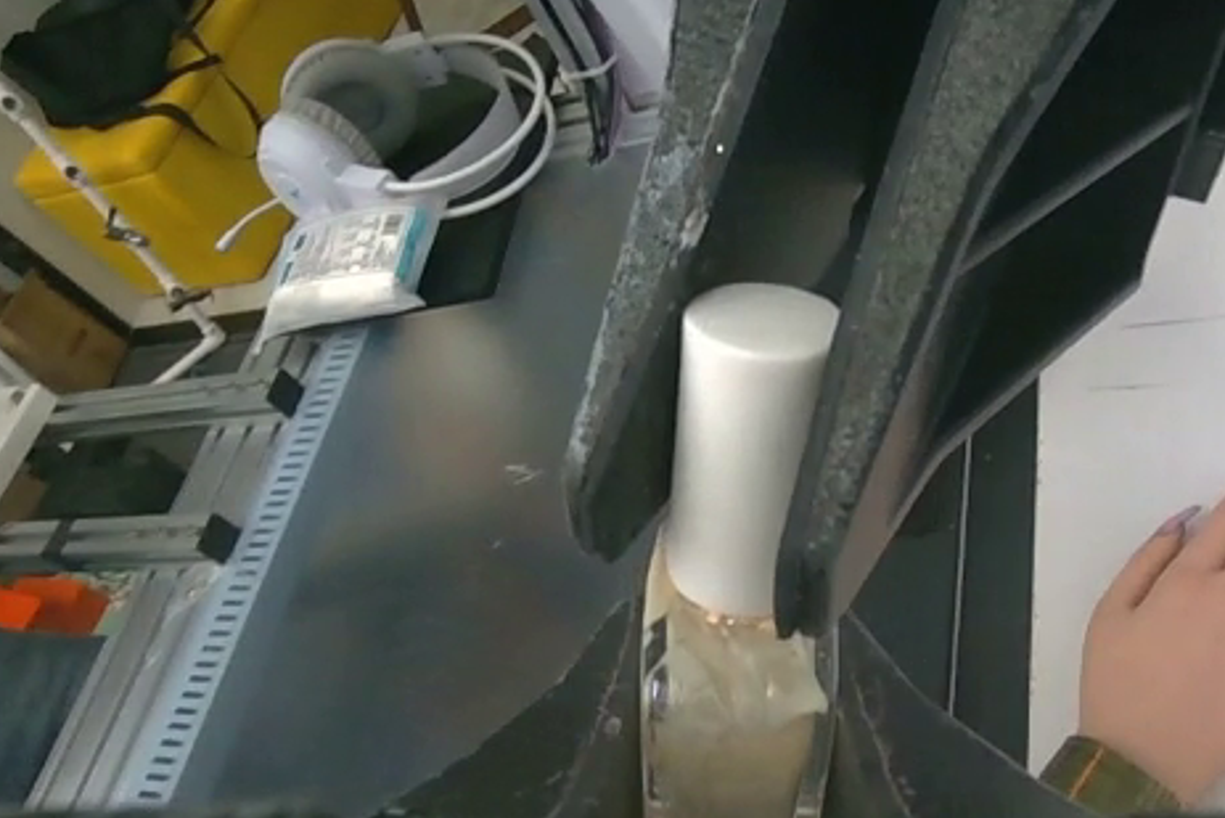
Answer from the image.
The maximum extent of the white cap is roughly 1.3 inches.
Edge to edge, the white cap spans 0.5 inches.
The scene depth at the bottle is 4.2 inches.
In the real scene, the bottle at (734, 694) and the white cap at (758, 337) are separated by 1.4 inches, point to point.
